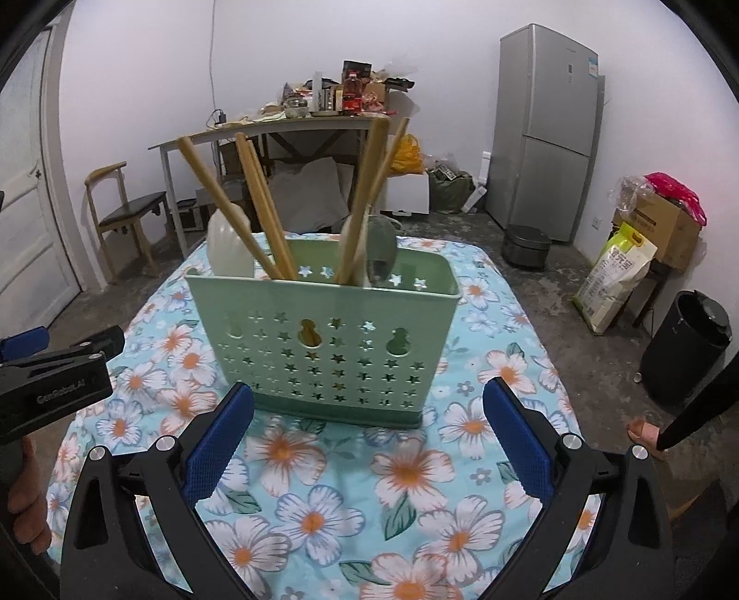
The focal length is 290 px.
(1) How far is it from the green holder at (x=323, y=341) over to point (x=516, y=139)?
A: 6.8 feet
B: 14.0 feet
Solution: A
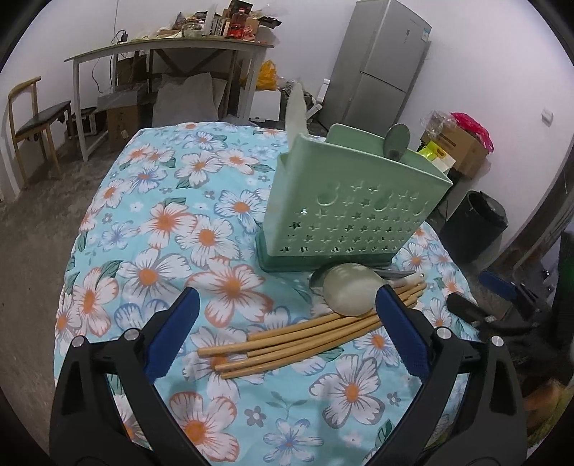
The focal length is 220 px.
(2) How far is it from point (x=165, y=350) over to point (x=227, y=196)?
A: 0.7 feet
B: 0.2 feet
C: 0.4 feet
D: 0.1 feet
Solution: A
